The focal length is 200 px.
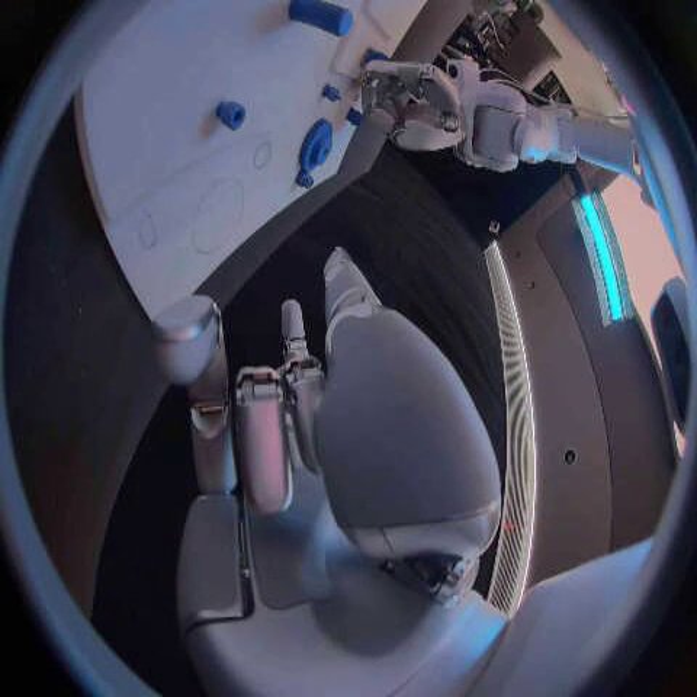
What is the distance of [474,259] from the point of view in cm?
176.7

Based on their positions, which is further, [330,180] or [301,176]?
[330,180]

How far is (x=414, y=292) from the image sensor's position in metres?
1.033

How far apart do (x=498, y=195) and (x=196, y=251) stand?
317.3 centimetres

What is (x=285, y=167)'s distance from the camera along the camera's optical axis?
189 millimetres

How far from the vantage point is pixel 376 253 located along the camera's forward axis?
1008 mm

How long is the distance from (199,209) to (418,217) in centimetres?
175.4

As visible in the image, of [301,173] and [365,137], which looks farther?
[365,137]

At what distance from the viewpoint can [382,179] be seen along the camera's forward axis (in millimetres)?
1460

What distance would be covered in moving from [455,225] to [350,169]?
2079mm

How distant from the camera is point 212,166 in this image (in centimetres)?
10.1

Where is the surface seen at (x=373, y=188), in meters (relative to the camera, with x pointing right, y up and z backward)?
(0.242, 0.991, -1.313)

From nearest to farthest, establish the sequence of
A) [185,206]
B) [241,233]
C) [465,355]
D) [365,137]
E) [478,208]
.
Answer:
1. [185,206]
2. [241,233]
3. [365,137]
4. [465,355]
5. [478,208]

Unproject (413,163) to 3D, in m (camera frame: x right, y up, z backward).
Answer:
(0.926, 1.943, -2.038)

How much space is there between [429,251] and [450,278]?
0.231 metres

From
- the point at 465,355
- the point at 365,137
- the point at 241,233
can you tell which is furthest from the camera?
the point at 465,355

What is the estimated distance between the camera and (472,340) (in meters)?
1.156

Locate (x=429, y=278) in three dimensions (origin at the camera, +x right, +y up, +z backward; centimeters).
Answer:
(55.6, 36.0, -115.8)

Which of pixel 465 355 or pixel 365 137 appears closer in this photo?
pixel 365 137

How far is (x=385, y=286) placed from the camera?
941 millimetres

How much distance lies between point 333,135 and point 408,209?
58.22 inches

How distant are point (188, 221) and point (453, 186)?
2.972 meters

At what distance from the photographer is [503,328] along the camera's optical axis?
4.607 feet
